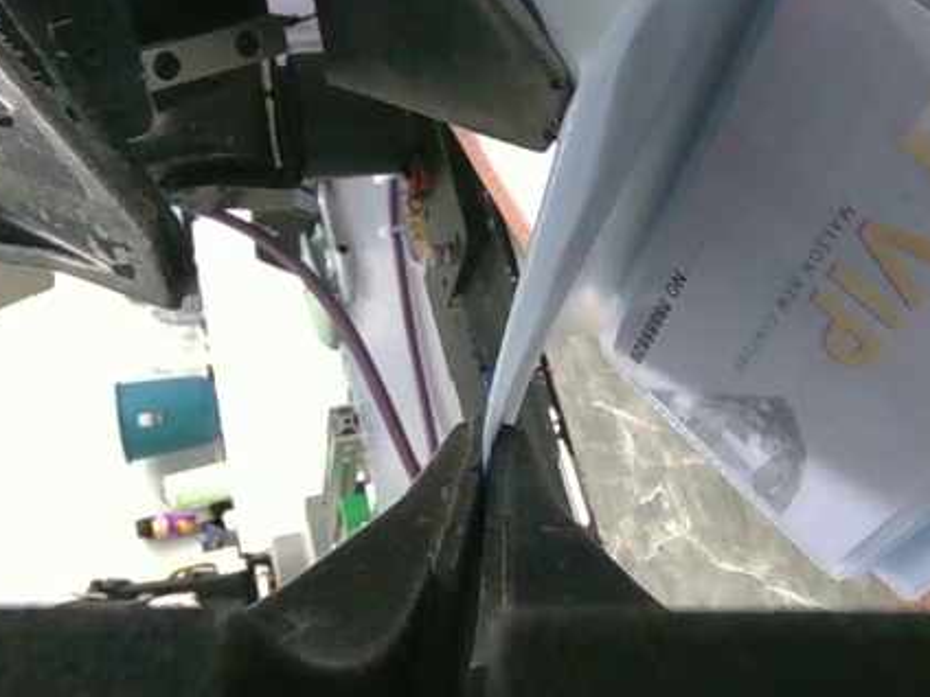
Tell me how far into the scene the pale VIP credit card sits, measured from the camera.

12.2 centimetres

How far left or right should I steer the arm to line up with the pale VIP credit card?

Right: 5.5 centimetres

